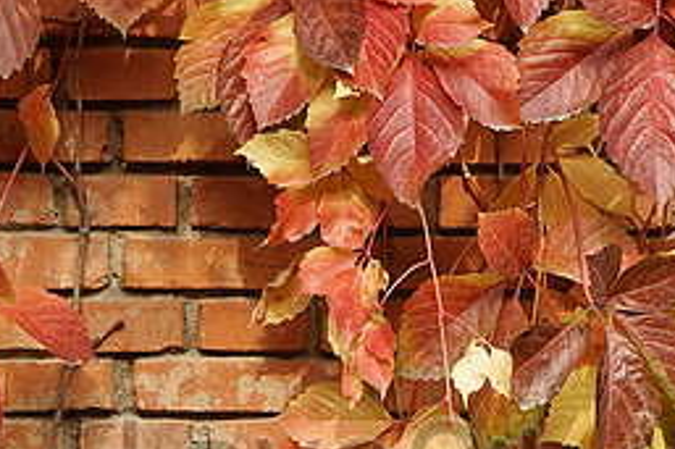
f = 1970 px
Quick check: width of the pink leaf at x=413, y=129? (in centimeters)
Something like 8.9cm.

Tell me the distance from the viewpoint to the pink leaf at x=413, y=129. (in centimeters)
Depth: 184.7cm.

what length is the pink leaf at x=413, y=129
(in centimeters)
About 13.7cm.

